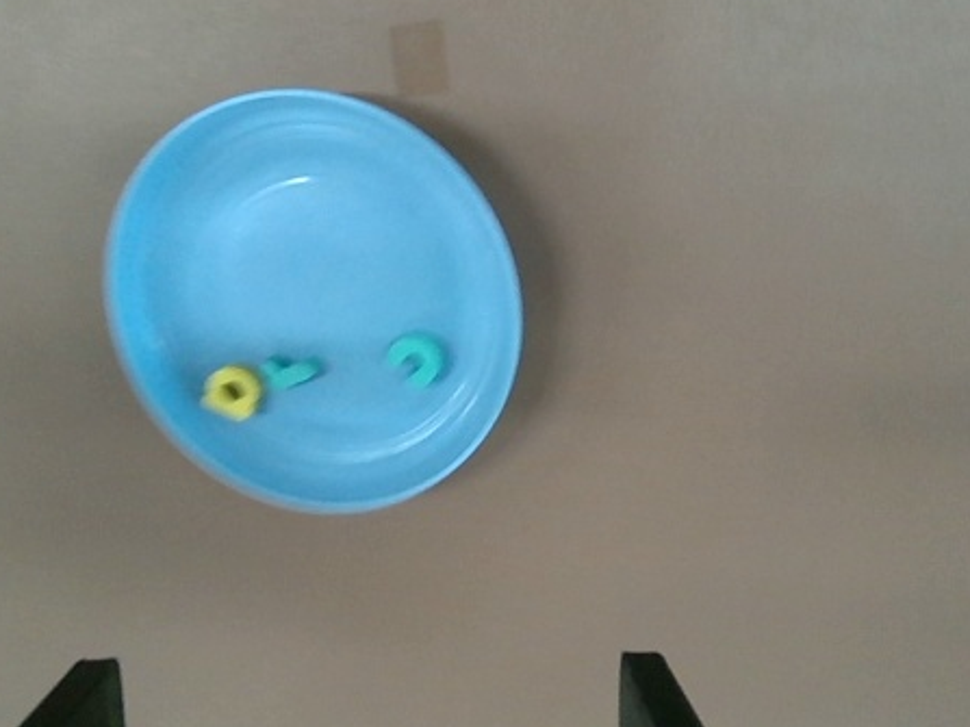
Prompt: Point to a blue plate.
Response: x=315, y=239

